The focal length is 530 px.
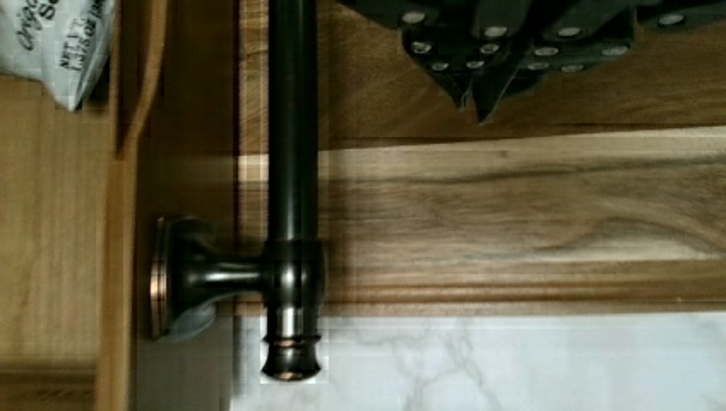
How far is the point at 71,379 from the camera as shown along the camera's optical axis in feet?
0.92

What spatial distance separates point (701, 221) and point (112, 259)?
0.878 feet

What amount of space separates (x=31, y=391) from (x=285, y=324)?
15.3 centimetres

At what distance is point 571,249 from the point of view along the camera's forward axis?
0.27 meters

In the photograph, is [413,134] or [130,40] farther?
[413,134]

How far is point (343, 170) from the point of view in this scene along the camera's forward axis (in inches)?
11.51

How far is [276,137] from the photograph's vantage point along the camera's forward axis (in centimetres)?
22.9

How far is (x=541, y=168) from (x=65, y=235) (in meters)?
0.26

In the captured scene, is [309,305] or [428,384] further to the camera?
[428,384]

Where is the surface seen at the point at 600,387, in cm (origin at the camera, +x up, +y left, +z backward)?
(-9.5, -11.6, -26.8)

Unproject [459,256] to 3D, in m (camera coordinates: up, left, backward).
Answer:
(-0.030, -0.047, -0.279)

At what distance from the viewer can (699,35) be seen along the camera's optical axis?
0.27 meters

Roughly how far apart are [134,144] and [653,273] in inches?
9.66

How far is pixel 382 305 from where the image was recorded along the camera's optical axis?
283 mm

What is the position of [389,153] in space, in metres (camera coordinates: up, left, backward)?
(0.026, -0.010, -0.289)

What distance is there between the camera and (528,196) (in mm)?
276

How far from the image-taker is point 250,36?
30.6cm

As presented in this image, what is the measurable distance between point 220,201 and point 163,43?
8.3 cm

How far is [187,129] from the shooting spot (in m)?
0.24

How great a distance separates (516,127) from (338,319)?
0.14 meters

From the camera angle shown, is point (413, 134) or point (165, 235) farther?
point (413, 134)
